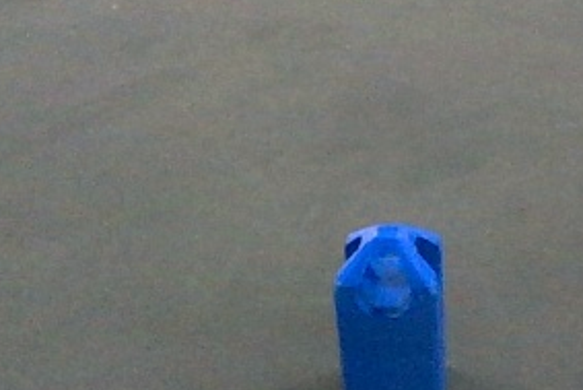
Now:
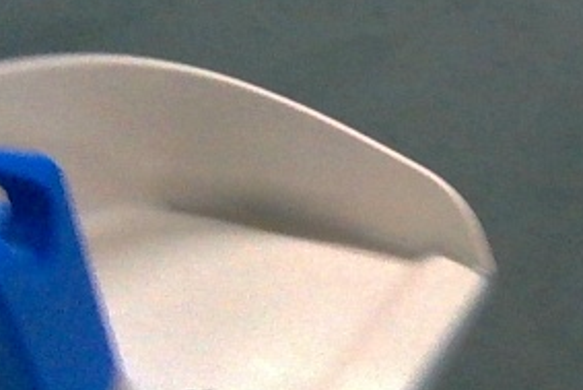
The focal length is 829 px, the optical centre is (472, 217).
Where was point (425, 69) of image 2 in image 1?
[223, 83]
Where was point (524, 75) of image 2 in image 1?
[318, 73]
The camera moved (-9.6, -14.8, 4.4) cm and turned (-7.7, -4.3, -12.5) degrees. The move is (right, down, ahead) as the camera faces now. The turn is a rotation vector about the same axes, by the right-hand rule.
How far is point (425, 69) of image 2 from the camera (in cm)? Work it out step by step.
Match in image 1: (223, 83)
Lens distortion: small
Without the rotation = (223, 83) rotated by (7.7, 4.3, 12.5) degrees = (329, -76)
Shift in y = -76 - 69 = -145 px
Pixels from centre = -76 - 217 = -293 px
Depth = (focal length * move down - pixels from centre * move ahead) / shift = (829 * (-14.8) - (-293) * 4.4) / (-145) = (-12269.2 - (-1289.2)) / (-145) = -10980 / (-145) = 75.7 cm
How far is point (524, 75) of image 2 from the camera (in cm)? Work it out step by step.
Match in image 1: (318, 73)
Lens distortion: small
Without the rotation = (318, 73) rotated by (7.7, 4.3, 12.5) degrees = (425, -67)
Shift in y = -67 - 75 = -142 px
Pixels from centre = -67 - 217 = -284 px
Depth = (focal length * move down - pixels from centre * move ahead) / shift = (829 * (-14.8) - (-284) * 4.4) / (-142) = (-12269.2 - (-1249.6)) / (-142) = -11019.6 / (-142) = 77.6 cm
